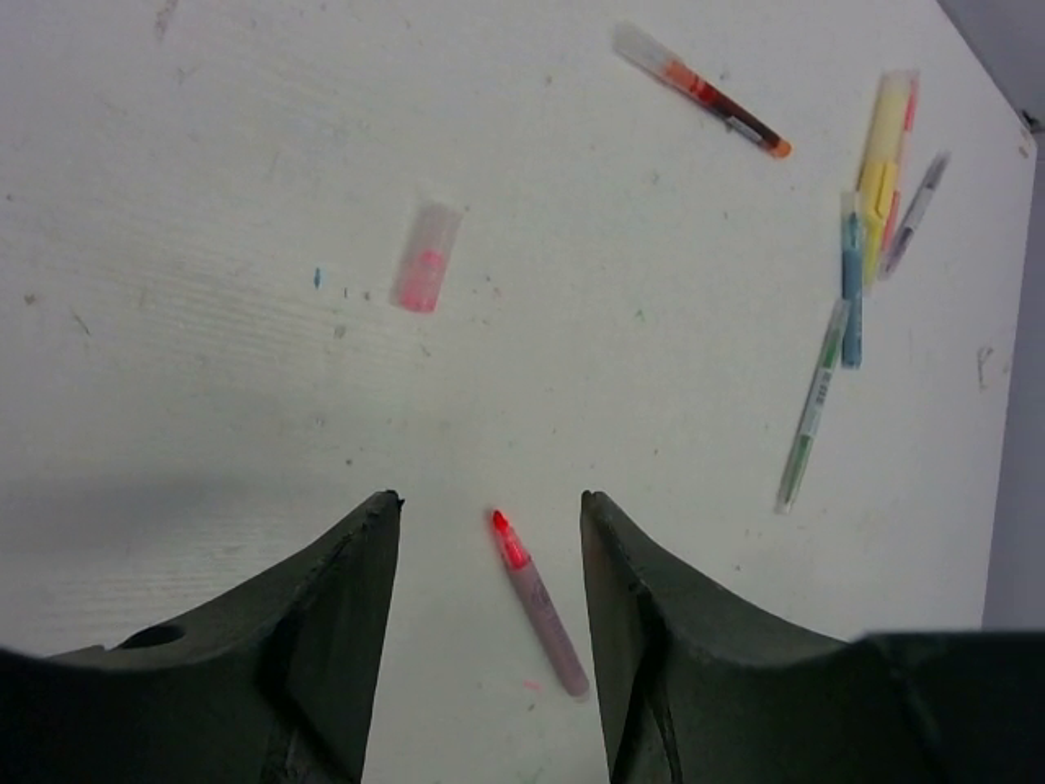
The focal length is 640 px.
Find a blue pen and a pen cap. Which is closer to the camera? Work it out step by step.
Blue pen: pixel (851, 200), depth ≈ 43.4 cm
Pen cap: pixel (426, 260), depth ≈ 23.8 cm
Compare the depths: 23.8 < 43.4
Closer to the camera: pen cap
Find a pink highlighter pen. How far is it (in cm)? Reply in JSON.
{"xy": [520, 567], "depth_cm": 26.5}
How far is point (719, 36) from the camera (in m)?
0.337
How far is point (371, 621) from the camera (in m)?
0.114
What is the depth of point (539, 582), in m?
0.273
